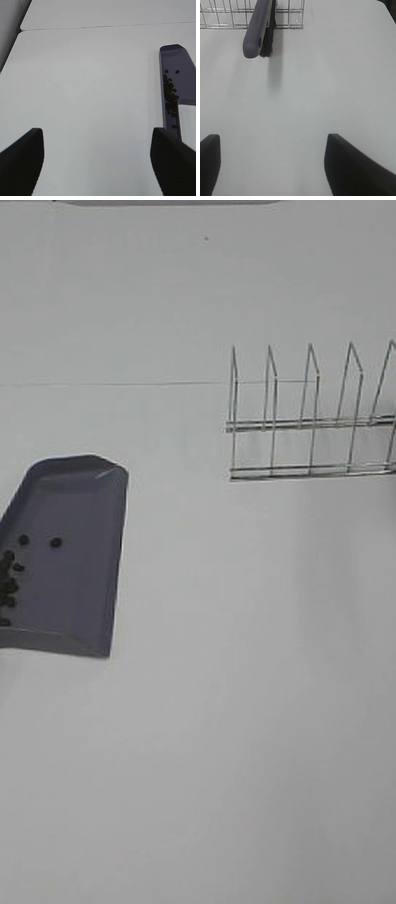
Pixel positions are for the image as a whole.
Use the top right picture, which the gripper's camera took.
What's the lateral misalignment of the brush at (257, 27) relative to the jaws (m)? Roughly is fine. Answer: 0.02 to the left
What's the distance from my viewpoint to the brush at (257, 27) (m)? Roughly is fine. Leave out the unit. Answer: 0.36
